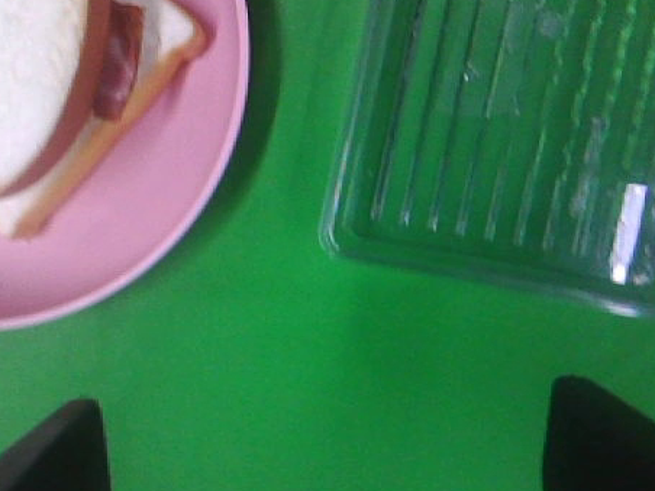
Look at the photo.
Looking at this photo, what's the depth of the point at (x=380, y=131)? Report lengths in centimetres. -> 27.9 cm
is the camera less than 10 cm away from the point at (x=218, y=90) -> no
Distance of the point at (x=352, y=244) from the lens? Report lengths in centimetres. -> 28.3 cm
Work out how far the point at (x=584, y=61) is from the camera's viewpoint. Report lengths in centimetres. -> 27.5 cm
